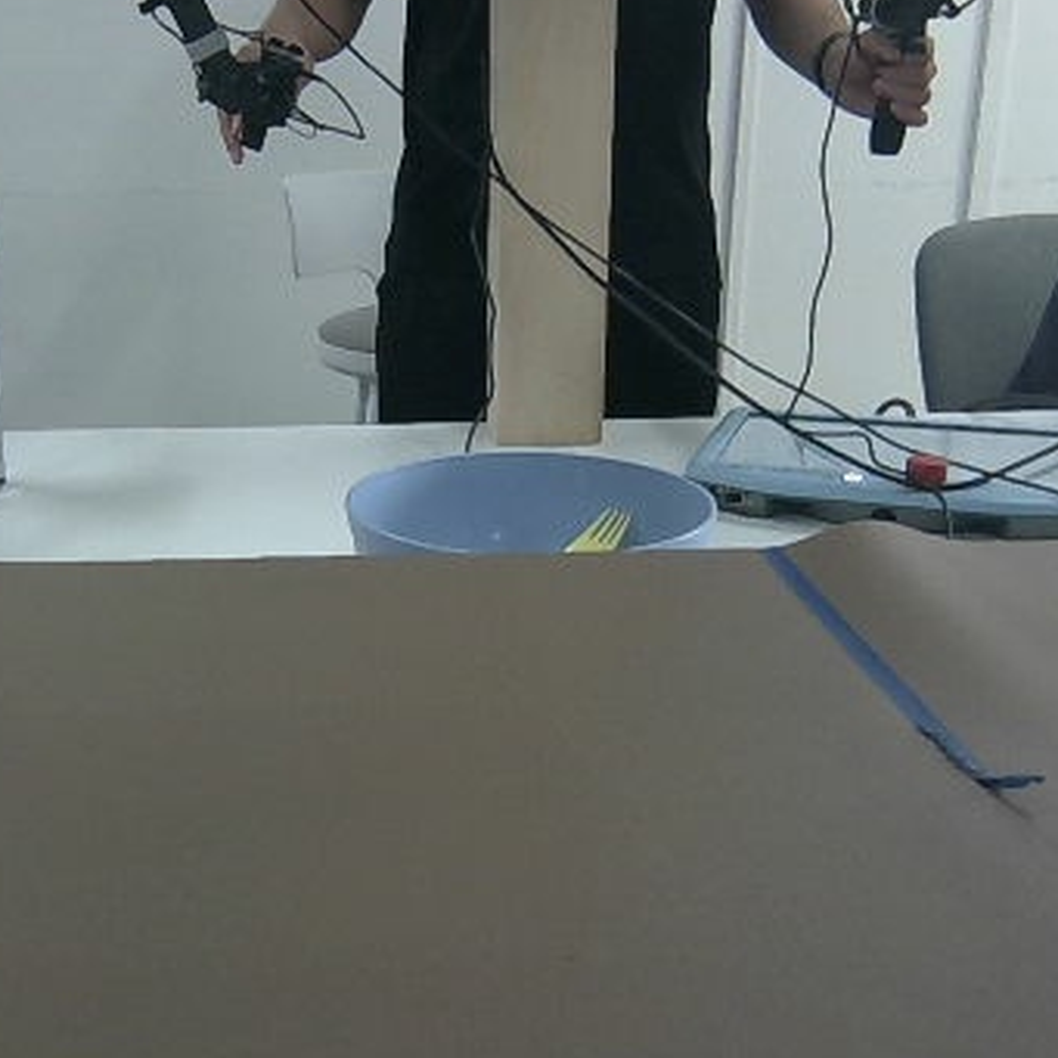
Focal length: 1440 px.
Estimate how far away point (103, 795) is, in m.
0.452
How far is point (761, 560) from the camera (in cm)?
65.7
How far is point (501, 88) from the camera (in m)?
1.161
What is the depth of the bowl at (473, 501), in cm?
76.7
